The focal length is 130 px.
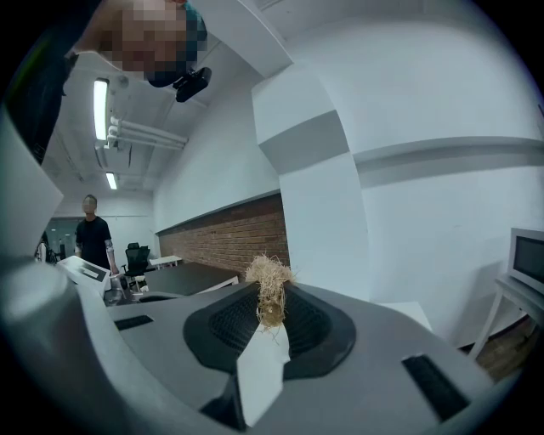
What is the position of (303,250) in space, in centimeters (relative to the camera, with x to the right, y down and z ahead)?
(15.3, 16.8, 64.8)

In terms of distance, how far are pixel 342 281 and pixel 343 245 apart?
0.180 m

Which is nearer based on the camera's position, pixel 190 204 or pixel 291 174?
pixel 291 174

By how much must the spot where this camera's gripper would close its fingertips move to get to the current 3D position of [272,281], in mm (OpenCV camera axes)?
(6, 0, -7)

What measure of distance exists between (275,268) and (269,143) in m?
0.629

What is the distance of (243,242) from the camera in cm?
117.0

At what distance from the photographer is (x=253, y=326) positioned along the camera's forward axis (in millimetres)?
88

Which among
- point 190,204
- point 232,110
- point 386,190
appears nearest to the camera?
point 386,190

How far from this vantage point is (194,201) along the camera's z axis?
4.771 feet

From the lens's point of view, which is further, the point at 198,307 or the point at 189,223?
the point at 189,223

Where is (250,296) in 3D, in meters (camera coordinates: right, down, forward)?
(-0.017, 0.058, 0.086)

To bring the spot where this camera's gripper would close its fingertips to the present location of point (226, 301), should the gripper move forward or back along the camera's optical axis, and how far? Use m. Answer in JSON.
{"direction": "back", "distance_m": 0.039}

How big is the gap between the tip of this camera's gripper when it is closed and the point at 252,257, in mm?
1067

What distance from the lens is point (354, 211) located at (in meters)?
0.510

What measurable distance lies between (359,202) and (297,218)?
0.312 m

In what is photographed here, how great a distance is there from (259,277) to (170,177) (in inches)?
121.50

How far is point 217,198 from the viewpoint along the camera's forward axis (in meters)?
1.163

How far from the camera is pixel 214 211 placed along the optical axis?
1247 millimetres

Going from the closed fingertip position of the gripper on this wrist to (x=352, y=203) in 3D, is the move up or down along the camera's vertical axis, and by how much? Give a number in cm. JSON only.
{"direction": "up", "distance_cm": 11.7}

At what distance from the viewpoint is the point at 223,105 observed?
119.1 centimetres

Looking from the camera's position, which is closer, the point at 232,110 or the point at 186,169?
the point at 232,110

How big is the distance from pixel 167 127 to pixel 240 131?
1866mm

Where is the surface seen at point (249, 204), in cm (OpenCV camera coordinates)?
(-21.2, -12.0, 111.2)

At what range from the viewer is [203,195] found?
131.7 cm

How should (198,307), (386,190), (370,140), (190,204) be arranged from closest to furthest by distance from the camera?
1. (198,307)
2. (370,140)
3. (386,190)
4. (190,204)

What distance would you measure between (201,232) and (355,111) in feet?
6.512

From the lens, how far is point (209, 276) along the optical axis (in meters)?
1.136
